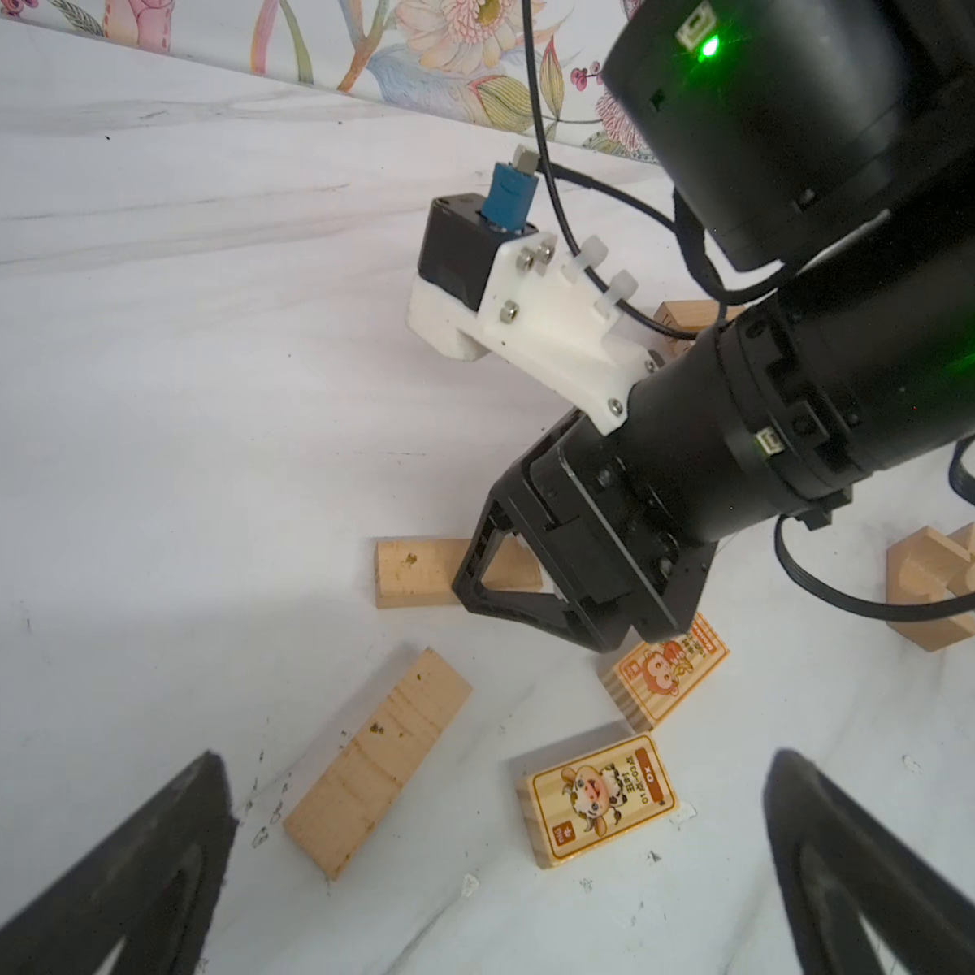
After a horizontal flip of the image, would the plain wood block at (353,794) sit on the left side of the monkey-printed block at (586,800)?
no
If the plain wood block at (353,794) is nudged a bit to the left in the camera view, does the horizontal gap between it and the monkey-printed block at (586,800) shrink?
no
